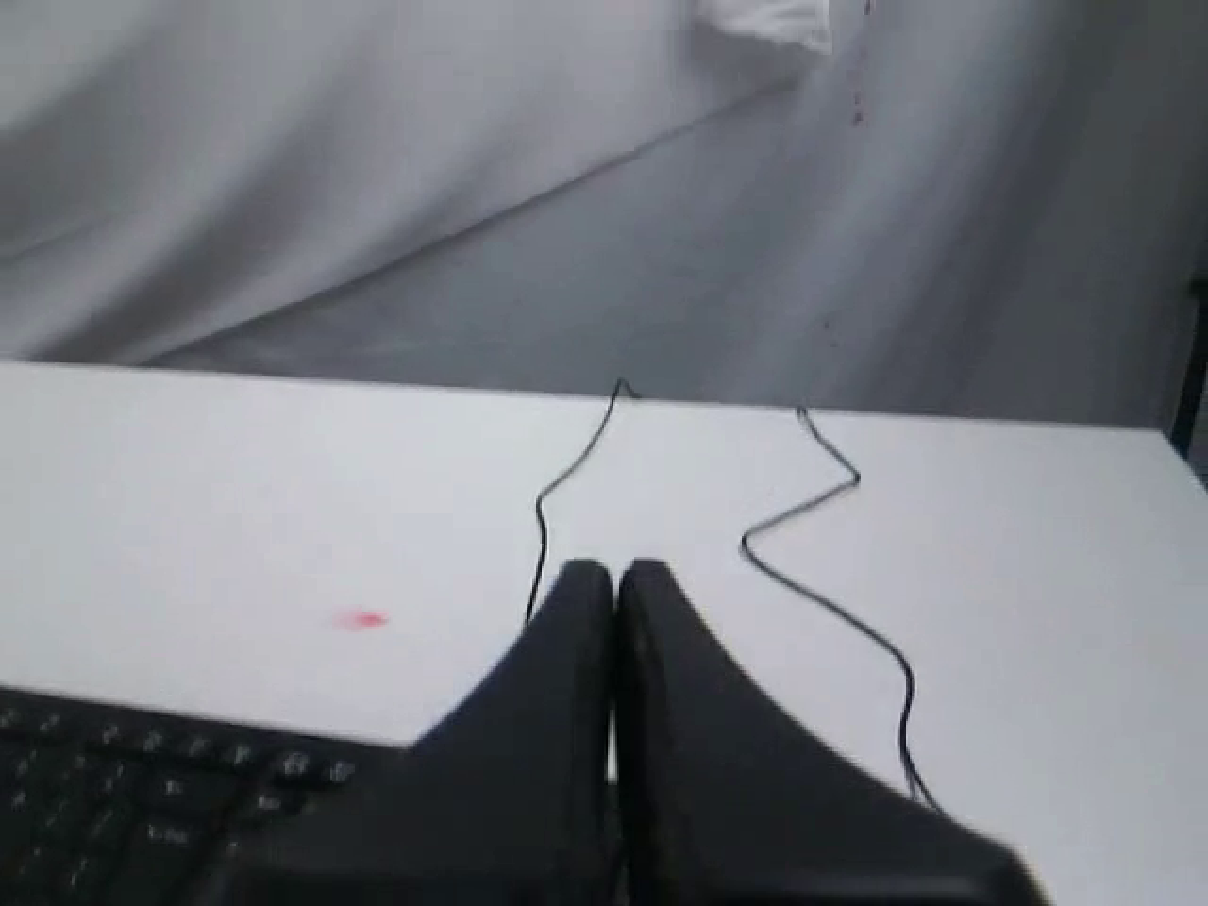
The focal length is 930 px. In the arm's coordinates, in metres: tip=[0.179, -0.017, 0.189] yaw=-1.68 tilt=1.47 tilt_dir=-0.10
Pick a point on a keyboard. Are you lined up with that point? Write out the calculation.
Keyboard: at (119, 797)
Where the gripper would land if it went straight down: below the image
Offset right in the image ≈ -0.175 m
Offset up in the image ≈ 0.150 m
Image right, in the arm's axes = (cos(yaw), sin(yaw)) = (cos(-1.68), sin(-1.68)) = (-0.109, -0.994)
Image up, in the arm's axes = (-sin(yaw), cos(yaw)) = (0.994, -0.109)
Move = offset right * image right + offset up * image up = -0.175 * (-0.109, -0.994) + 0.150 * (0.994, -0.109) = (0.168, 0.158) m
Target = tip + move = (0.179, -0.017) + (0.168, 0.158) = (0.347, 0.141) m
Length of the move = sqrt(0.168^2 + 0.158^2) = 0.231 m
Lined up (within 0.02 m)? 0.231 >= 0.02, so no
